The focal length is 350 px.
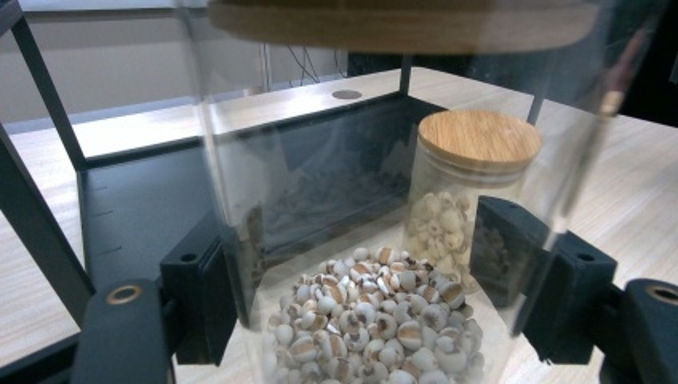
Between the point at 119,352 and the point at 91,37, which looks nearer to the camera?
the point at 119,352

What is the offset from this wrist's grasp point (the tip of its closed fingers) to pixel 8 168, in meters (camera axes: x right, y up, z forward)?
(-0.125, 0.016, 0.007)

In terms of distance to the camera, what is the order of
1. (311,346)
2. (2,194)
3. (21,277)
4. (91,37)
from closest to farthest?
(311,346), (2,194), (21,277), (91,37)

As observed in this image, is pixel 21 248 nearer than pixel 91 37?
Yes

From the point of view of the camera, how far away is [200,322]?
0.070 meters

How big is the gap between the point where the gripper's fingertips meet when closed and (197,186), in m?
0.226

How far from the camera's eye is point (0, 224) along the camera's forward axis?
26.1 centimetres

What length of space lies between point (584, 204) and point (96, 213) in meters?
0.395

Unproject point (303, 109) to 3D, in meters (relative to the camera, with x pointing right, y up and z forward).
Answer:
(-0.005, 0.011, 0.047)

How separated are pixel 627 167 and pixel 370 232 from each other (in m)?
0.421

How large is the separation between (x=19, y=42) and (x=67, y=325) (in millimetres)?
230

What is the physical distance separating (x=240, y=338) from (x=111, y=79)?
5.515 feet

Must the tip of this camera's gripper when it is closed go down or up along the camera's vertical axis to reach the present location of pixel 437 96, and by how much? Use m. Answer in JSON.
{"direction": "up", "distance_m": 0.020}

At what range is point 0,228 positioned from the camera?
0.843ft

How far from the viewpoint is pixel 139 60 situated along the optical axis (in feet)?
4.921

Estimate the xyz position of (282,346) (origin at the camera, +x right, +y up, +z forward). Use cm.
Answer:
(-1.1, -3.1, 6.9)

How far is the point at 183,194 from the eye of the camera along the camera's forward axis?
28.7cm

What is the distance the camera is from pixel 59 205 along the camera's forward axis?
0.935 ft

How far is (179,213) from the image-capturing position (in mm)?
263

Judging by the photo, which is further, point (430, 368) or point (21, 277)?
point (21, 277)

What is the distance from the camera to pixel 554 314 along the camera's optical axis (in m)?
0.071

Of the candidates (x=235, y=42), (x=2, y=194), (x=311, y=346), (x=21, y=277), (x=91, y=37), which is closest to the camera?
(x=235, y=42)

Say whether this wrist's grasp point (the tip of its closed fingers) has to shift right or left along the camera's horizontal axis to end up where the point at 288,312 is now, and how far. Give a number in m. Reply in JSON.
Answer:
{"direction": "left", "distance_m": 0.019}

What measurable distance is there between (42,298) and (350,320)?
22.7cm

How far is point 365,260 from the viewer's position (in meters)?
0.057

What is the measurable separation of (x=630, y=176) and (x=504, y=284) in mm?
380

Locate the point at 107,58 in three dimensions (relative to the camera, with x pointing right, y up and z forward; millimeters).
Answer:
(-960, 556, 1429)
